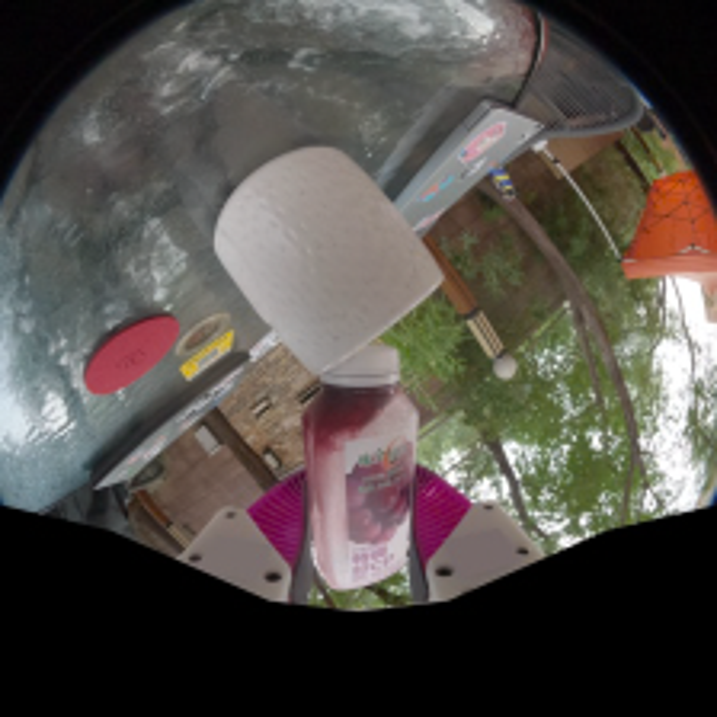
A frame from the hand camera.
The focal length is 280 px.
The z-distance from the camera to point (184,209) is 10.0 centimetres.
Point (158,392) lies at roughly 28.0 centimetres from the camera.
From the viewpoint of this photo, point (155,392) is 27.3 centimetres away.
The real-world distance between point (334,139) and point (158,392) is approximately 33.0 centimetres.
